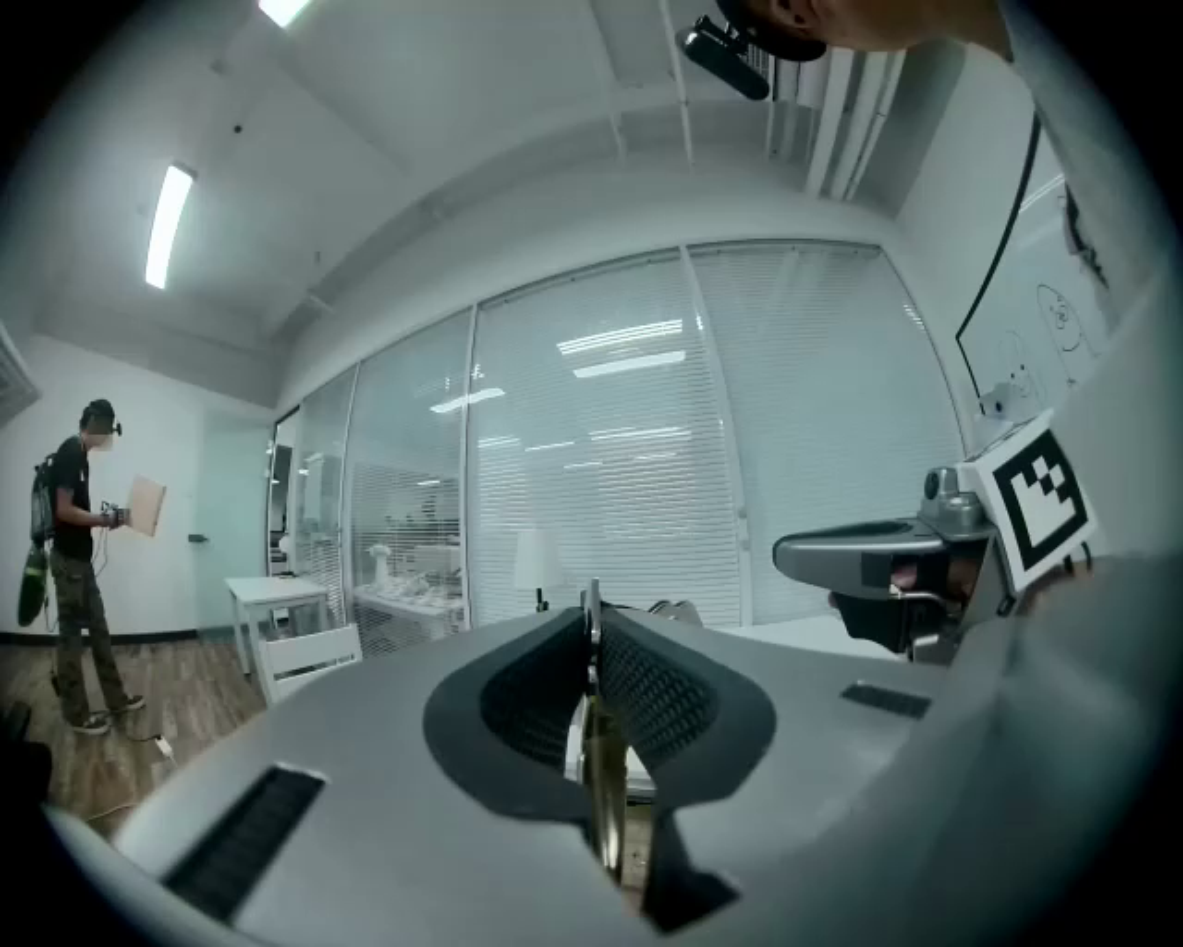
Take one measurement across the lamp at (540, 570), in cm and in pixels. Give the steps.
Real span ≈ 14.7 cm
Edge pixels: (514, 570), (562, 570)
Span in pixels = 562 - 514 = 48 px
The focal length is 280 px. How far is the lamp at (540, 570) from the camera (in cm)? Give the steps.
Depth = focal length · real span / span in pixels = 280 · 14.7 / 48 = 85.8 cm
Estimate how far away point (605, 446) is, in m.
1.054
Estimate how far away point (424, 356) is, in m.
1.437
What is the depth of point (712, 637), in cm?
7.5
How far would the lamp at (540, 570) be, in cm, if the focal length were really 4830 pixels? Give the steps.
Depth = focal length · real span / span in pixels = 4830 · 14.7 / 48 = 1479.2 cm
